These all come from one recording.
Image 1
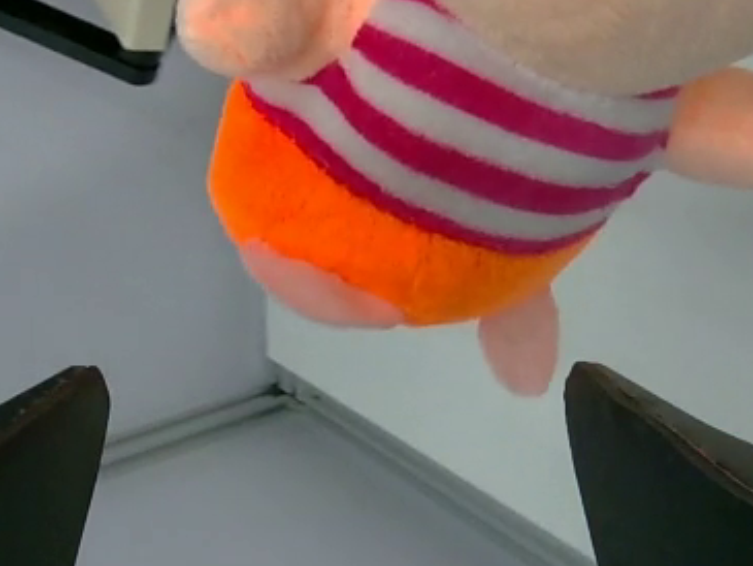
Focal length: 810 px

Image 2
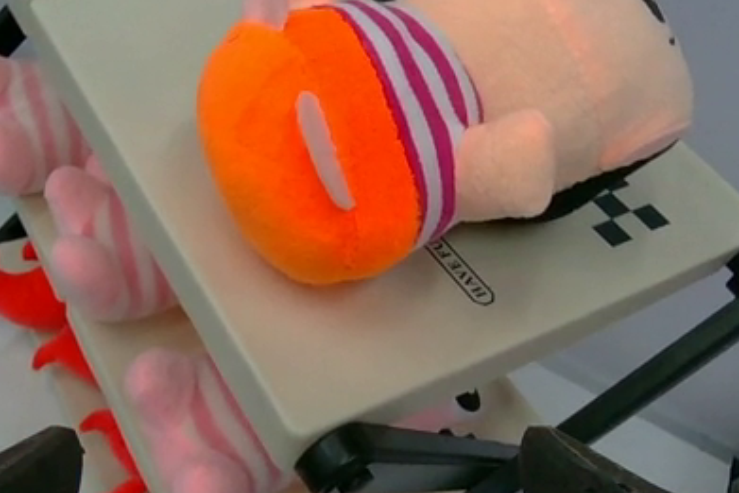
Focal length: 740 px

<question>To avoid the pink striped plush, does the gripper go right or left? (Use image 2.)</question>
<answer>Right</answer>
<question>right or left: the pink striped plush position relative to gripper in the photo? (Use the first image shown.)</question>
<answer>Right</answer>
